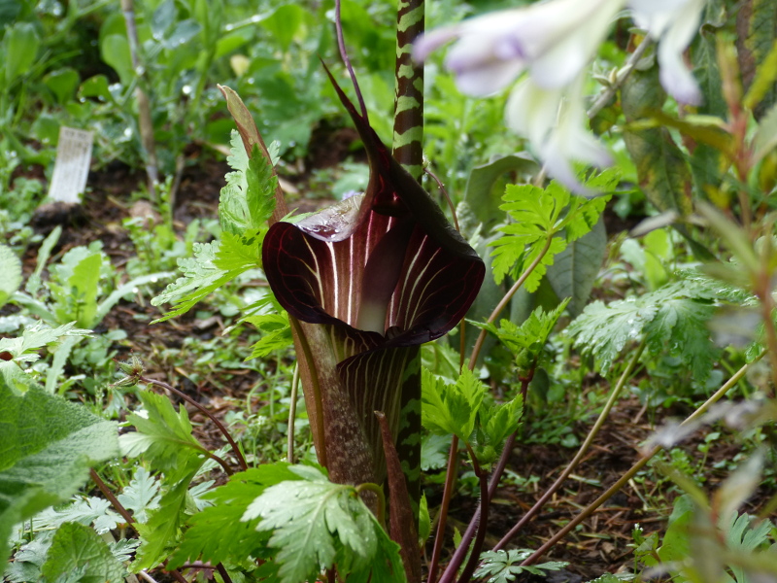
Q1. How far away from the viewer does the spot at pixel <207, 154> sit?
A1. Approx. 51.9 in.

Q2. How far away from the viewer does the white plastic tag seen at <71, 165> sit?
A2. Approx. 44.4 in.

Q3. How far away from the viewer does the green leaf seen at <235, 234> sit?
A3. Approx. 20.8 in.

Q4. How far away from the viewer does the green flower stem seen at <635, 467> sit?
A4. Approx. 22.2 in.

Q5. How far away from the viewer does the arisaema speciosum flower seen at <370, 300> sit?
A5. Approx. 21.2 in.

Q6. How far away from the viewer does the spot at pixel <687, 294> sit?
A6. Approx. 24.2 in.

